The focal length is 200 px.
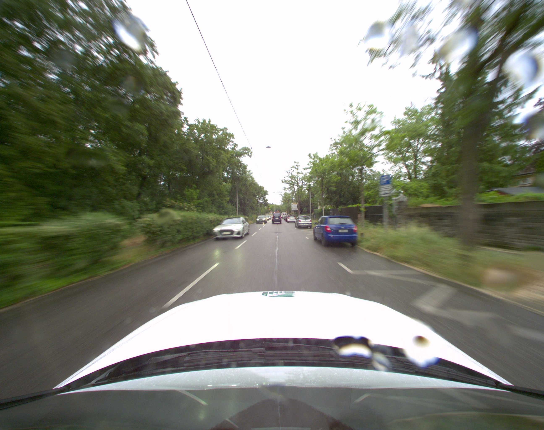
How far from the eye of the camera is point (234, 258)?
7.14 m

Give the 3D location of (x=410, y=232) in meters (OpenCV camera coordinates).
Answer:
(5.26, 0.73, 7.96)

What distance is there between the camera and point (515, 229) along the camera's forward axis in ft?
23.1

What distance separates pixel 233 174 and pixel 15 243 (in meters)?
51.7

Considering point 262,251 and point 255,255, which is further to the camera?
point 262,251

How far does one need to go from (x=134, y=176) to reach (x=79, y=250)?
1713cm

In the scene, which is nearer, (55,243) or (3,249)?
(3,249)

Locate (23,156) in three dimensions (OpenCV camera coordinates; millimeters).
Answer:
(-11827, -2657, 9551)

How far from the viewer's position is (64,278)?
4930 mm

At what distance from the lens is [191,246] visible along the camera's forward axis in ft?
35.3

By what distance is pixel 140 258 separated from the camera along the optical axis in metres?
7.74

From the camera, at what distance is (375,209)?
17.9m

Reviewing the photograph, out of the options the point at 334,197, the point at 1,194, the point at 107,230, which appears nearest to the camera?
the point at 107,230

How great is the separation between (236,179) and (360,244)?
51.0 meters

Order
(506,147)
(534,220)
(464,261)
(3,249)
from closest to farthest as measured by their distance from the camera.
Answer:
(3,249) → (464,261) → (534,220) → (506,147)

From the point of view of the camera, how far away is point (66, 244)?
4933 mm

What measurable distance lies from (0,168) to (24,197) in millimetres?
1890

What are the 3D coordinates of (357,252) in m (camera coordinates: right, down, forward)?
(3.42, 1.57, 8.49)

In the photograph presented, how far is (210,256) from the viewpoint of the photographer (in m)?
7.68

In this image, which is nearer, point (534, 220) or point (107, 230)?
point (107, 230)

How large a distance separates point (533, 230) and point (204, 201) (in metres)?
33.8

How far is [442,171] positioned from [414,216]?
10.9 m

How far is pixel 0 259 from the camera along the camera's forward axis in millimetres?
3696
